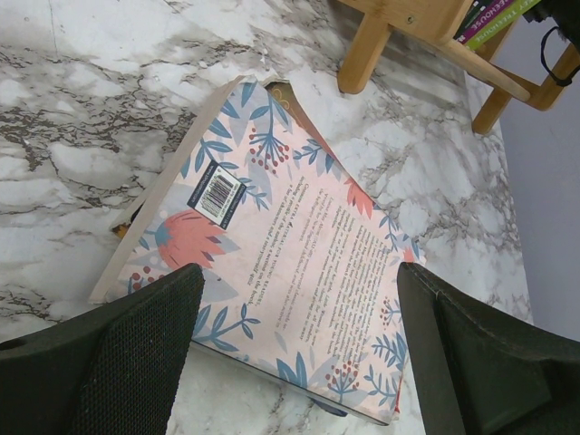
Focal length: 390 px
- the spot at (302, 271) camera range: 22.1 centimetres
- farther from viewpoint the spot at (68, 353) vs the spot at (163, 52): The spot at (163, 52)
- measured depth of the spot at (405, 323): 13.5 centimetres
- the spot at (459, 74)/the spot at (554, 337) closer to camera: The spot at (554, 337)
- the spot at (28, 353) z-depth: 6.7 centimetres
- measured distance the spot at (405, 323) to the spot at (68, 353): 10.3 centimetres
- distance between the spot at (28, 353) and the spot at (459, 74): 68.1 centimetres
